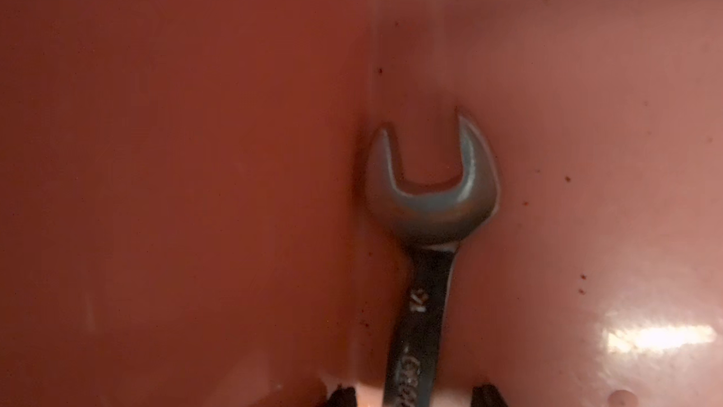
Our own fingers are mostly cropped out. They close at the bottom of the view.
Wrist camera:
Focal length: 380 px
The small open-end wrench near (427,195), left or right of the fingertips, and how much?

0.1 inches right

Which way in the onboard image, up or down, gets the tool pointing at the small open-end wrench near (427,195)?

Up

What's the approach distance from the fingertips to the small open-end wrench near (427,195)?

0.4 inches

